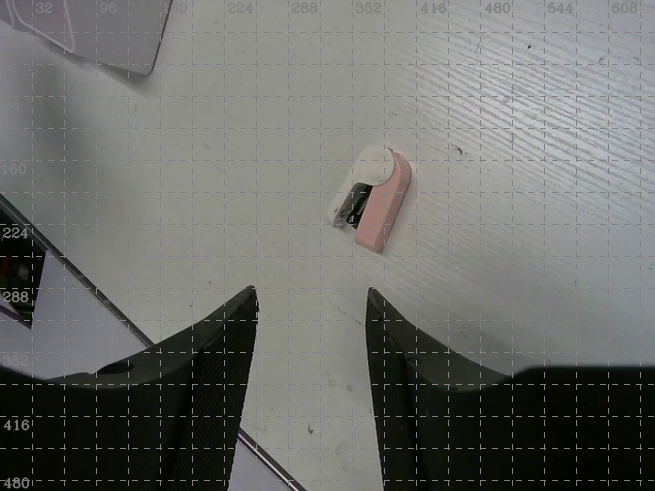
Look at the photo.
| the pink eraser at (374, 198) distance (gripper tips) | 12.4 centimetres |
